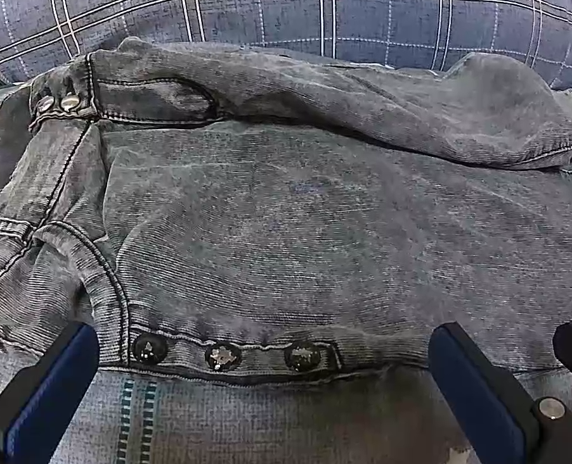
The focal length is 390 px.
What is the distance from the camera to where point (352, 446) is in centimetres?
13.1

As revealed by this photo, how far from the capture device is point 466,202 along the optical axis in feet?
0.759

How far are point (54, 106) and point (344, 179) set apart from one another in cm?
22.6

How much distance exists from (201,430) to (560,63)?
66.4cm

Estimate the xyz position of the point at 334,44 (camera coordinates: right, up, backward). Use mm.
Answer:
(63, 231, -442)

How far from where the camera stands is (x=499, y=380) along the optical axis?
0.078 metres

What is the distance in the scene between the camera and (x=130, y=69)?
25.7 cm

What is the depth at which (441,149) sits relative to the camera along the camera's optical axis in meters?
0.266

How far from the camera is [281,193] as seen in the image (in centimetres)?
22.2

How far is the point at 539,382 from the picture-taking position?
15.0 centimetres

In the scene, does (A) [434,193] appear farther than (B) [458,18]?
No

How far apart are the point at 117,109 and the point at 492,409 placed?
0.289 m

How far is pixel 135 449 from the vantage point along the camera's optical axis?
12.2 cm

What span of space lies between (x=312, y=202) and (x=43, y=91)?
0.787 ft

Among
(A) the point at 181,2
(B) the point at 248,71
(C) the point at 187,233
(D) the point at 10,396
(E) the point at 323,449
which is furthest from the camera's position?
(A) the point at 181,2

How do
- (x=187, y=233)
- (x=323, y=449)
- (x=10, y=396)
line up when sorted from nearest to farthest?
(x=10, y=396), (x=323, y=449), (x=187, y=233)

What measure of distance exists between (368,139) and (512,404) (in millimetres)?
228

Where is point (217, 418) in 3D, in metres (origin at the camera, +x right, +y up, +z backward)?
(-0.025, -0.072, -0.136)

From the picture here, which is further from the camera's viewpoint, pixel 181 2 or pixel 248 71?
pixel 181 2

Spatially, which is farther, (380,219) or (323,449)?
(380,219)

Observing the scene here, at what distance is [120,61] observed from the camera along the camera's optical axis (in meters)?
0.257

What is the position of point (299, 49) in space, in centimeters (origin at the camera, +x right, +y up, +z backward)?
(1.8, 22.2, -44.0)

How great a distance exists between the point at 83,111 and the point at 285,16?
281 mm
